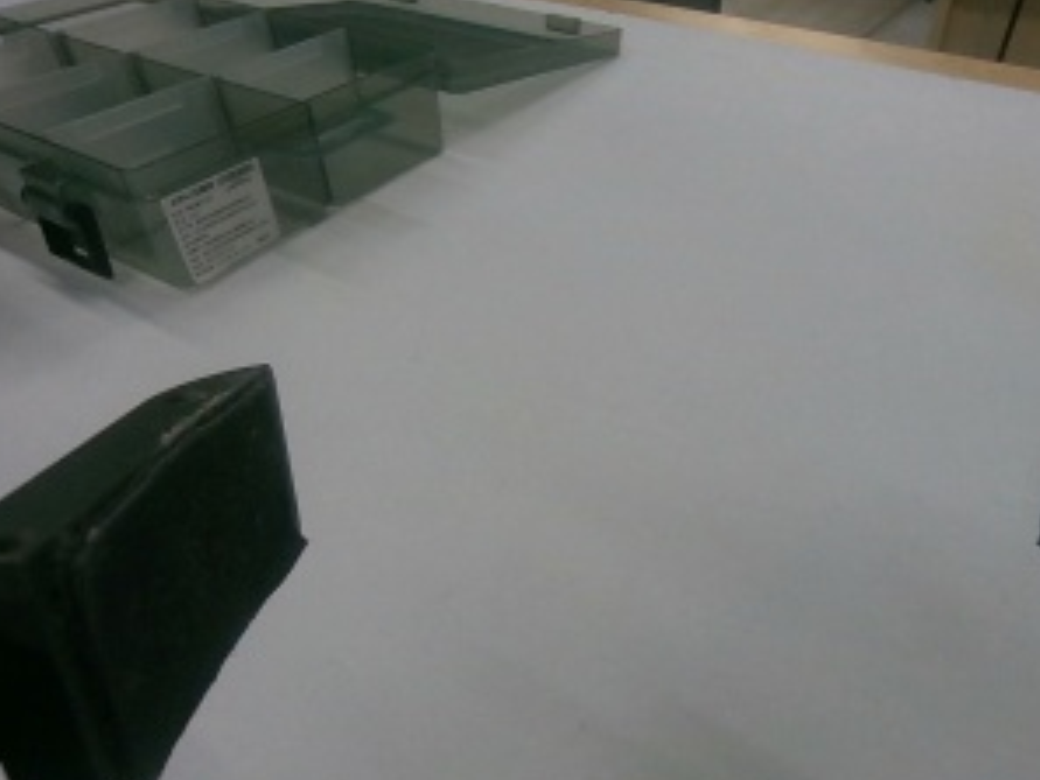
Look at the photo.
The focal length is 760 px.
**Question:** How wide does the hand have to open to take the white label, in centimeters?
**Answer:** 3.2 centimetres

